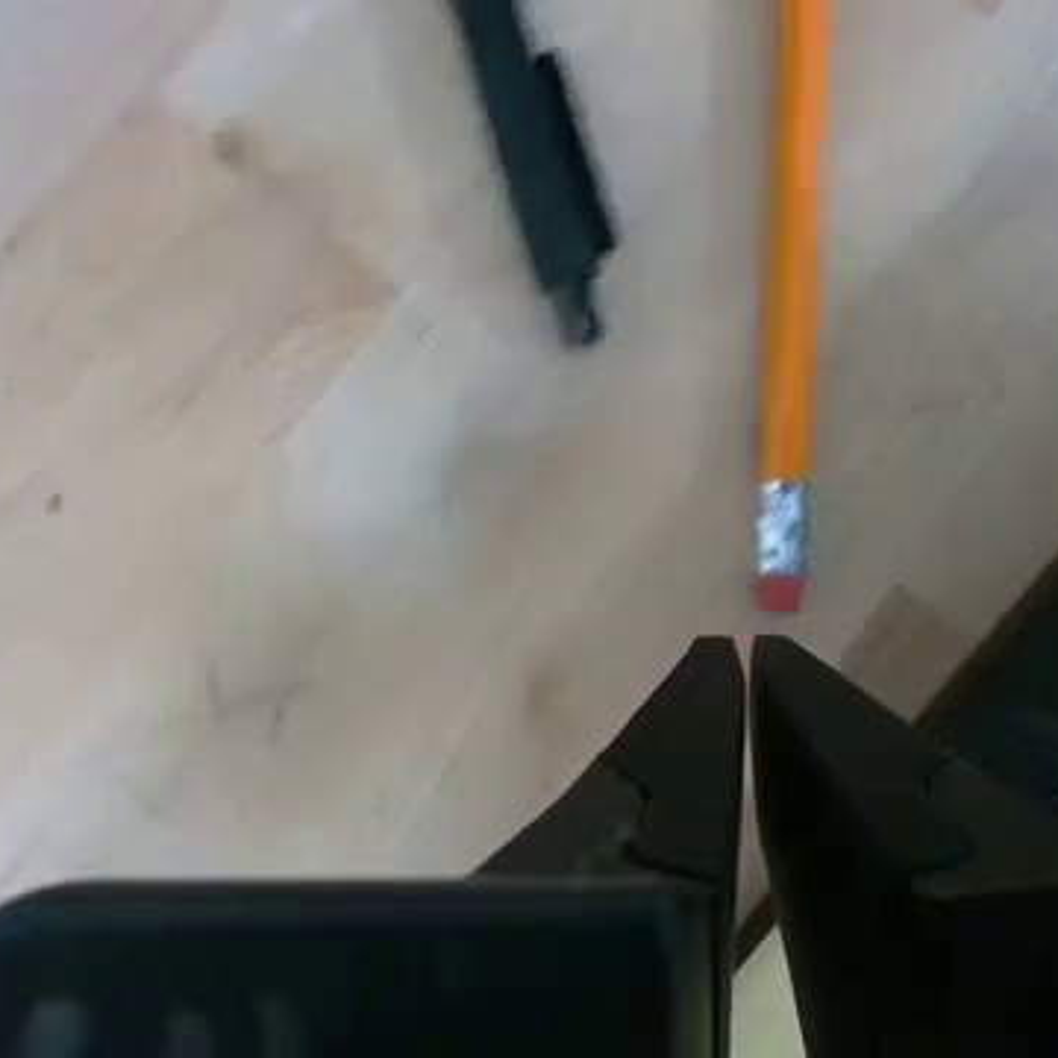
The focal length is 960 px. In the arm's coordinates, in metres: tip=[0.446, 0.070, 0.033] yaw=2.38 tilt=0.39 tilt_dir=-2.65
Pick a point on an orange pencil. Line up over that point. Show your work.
Orange pencil: pixel (803, 89)
Where the gripper would land: (708, 653)
Error right in the image ≈ 0.013 m
Error up in the image ≈ 0.085 m
Image right, in the arm's axes = (cos(yaw), sin(yaw)) = (cos(2.38), sin(2.38)) = (-0.724, 0.690)
Image up, in the arm's axes = (-sin(yaw), cos(yaw)) = (-0.690, -0.724)
Move = error right · image right + error up · image up = 0.013 · (-0.724, 0.690) + 0.085 · (-0.690, -0.724) = (-0.068, -0.053) m
Target = tip + move = (0.446, 0.070) + (-0.068, -0.053) = (0.378, 0.017) m
Distance to move = √((-0.068)² + (-0.053)²) = 0.086 m
Lined up before moving (within 0.02 m)? 0.086 ≥ 0.02, so no
